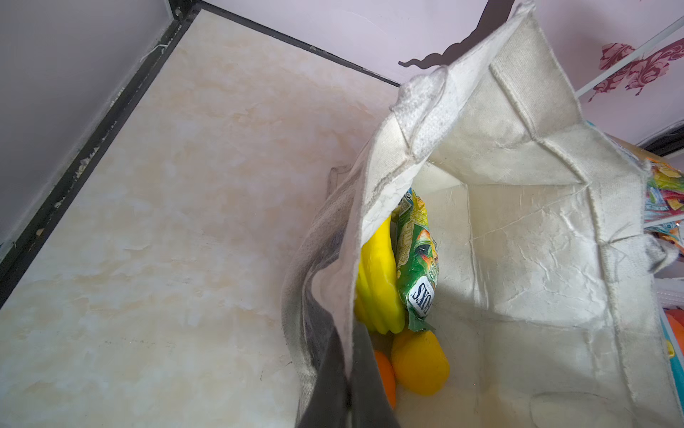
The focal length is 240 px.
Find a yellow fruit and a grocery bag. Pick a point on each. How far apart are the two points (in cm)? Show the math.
Yellow fruit: pixel (419, 358), depth ≈ 25.5 cm
Grocery bag: pixel (542, 317), depth ≈ 26.9 cm
Difference across the image ≈ 14.8 cm
Depth difference = 26.9 − 25.5 = 1.4 cm
Total distance = √(difference across the image² + depth difference²) = √(14.8² + 1.4²) = 14.9 cm
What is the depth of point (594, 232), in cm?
22.8
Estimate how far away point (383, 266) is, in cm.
26.3
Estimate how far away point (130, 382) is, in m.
0.243
